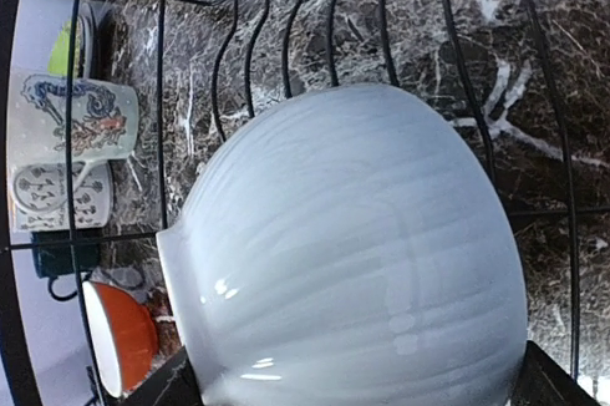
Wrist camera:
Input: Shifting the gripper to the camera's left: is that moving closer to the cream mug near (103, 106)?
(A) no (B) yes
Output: (B)
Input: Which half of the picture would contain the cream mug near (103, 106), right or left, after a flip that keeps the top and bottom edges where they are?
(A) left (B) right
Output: (B)
